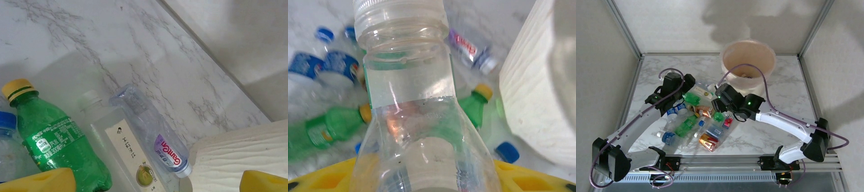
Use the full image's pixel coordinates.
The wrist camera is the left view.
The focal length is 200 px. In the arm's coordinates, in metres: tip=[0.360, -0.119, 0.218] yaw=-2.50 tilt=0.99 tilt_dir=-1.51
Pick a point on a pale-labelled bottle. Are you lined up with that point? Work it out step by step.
Pale-labelled bottle: pixel (129, 169)
Where the gripper would land if it went straight down: (57, 171)
Gap right in the image: about 0.072 m
Gap up in the image: about 0.005 m
Image right, in the arm's axes = (cos(yaw), sin(yaw)) = (cos(-2.50), sin(-2.50)) = (-0.801, -0.598)
Image up, in the arm's axes = (-sin(yaw), cos(yaw)) = (0.598, -0.801)
Move = gap right * image right + gap up * image up = 0.072 * (-0.801, -0.598) + 0.005 * (0.598, -0.801) = (-0.055, -0.047) m
Goal = tip + move = (0.360, -0.119) + (-0.055, -0.047) = (0.305, -0.166) m
Length of the move = sqrt((-0.055)^2 + (-0.047)^2) = 0.072 m
Lined up (within 0.02 m)? 0.072 >= 0.02, so no
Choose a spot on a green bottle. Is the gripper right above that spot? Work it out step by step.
Green bottle: pixel (61, 149)
Where the gripper would land if it went straight down: (57, 171)
Gap right in the image: about -0.012 m, after correcting for the viewing angle (in raw pixels, the point is right of the landing spot)
Gap up in the image: about 0.024 m
Image right, in the arm's axes = (cos(yaw), sin(yaw)) = (cos(-2.50), sin(-2.50)) = (-0.801, -0.598)
Image up, in the arm's axes = (-sin(yaw), cos(yaw)) = (0.598, -0.801)
Move = gap right * image right + gap up * image up = -0.012 * (-0.801, -0.598) + 0.024 * (0.598, -0.801) = (0.024, -0.012) m
Goal = tip + move = (0.360, -0.119) + (0.024, -0.012) = (0.384, -0.131) m
Length of the move = sqrt(0.024^2 + (-0.012)^2) = 0.027 m
Lined up (within 0.02 m)? 0.027 >= 0.02, so no
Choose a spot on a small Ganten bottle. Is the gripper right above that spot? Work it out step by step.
Small Ganten bottle: pixel (156, 134)
Where the gripper would land if it went straight down: (57, 171)
Gap right in the image: about 0.121 m
Gap up in the image: about 0.057 m
Image right, in the arm's axes = (cos(yaw), sin(yaw)) = (cos(-2.50), sin(-2.50)) = (-0.801, -0.598)
Image up, in the arm's axes = (-sin(yaw), cos(yaw)) = (0.598, -0.801)
Move = gap right * image right + gap up * image up = 0.121 * (-0.801, -0.598) + 0.057 * (0.598, -0.801) = (-0.063, -0.118) m
Goal = tip + move = (0.360, -0.119) + (-0.063, -0.118) = (0.297, -0.237) m
Length of the move = sqrt((-0.063)^2 + (-0.118)^2) = 0.134 m
Lined up (within 0.02 m)? 0.134 >= 0.02, so no
